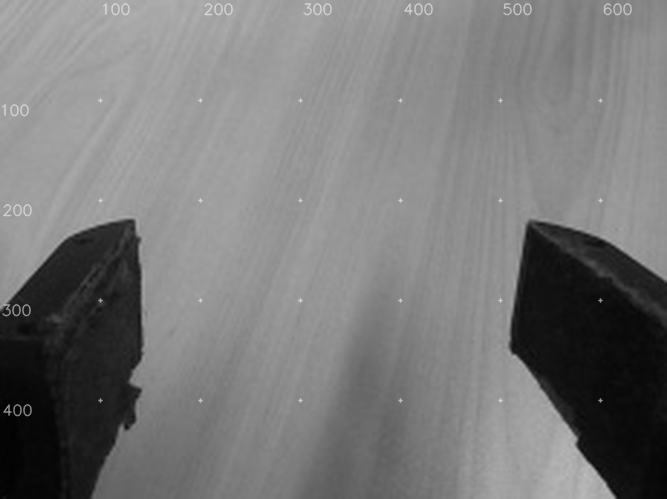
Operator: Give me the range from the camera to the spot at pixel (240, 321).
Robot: 18.5 centimetres
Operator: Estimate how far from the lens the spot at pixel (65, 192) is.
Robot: 21.0 centimetres
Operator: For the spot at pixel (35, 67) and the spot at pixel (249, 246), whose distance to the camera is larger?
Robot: the spot at pixel (35, 67)
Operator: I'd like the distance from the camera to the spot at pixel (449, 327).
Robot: 18.6 centimetres
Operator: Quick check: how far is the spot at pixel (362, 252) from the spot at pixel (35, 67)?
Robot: 15.7 centimetres
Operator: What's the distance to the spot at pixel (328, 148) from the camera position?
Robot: 22.1 centimetres
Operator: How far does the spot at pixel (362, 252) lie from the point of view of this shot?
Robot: 19.8 centimetres
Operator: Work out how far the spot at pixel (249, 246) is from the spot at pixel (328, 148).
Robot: 4.8 centimetres
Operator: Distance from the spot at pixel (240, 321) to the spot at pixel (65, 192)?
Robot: 8.1 centimetres
